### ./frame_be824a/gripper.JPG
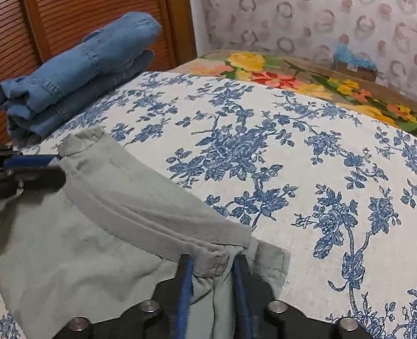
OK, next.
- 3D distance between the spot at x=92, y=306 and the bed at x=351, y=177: 7.9 in.
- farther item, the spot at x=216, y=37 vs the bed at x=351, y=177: The spot at x=216, y=37.
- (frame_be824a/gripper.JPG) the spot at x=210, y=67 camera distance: 43.2 in.
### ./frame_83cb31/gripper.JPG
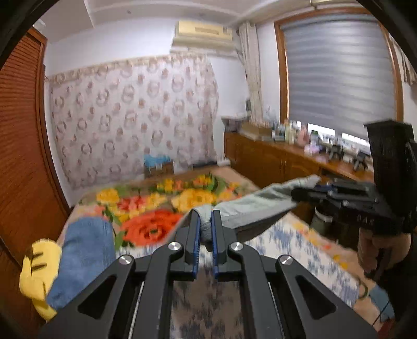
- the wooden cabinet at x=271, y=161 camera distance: 62.8 in.
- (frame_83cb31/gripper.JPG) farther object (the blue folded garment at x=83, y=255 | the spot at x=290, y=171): The spot at x=290, y=171.
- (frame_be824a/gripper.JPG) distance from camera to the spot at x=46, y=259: 4.8 in.
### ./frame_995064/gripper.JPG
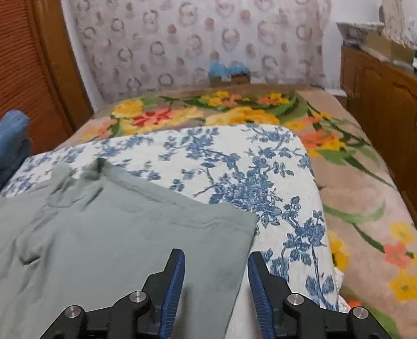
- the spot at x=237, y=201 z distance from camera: 8.3 in.
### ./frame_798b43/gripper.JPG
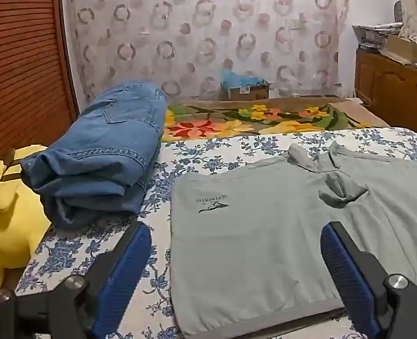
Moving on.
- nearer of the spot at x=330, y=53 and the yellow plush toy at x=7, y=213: The yellow plush toy at x=7, y=213.
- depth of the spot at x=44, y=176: 12.1 in.
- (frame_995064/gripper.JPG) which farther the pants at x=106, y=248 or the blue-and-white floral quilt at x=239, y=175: The blue-and-white floral quilt.
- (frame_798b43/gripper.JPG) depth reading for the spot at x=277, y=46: 77.4 in.
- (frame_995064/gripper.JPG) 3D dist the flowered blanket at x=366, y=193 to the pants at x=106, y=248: 24.8 in.
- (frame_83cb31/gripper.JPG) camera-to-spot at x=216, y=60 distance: 72.7 in.
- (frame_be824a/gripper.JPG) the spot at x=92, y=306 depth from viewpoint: 3.9 in.
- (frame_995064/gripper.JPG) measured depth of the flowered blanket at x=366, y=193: 20.0 in.
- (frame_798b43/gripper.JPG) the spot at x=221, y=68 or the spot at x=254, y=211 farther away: The spot at x=221, y=68.
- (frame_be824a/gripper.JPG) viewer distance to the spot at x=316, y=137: 8.1 in.
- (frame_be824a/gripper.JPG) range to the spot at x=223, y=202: 6.3 in.
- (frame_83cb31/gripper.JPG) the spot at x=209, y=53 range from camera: 69.5 in.
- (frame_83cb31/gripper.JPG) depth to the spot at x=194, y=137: 83.2 in.
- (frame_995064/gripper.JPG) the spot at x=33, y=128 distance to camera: 35.9 in.
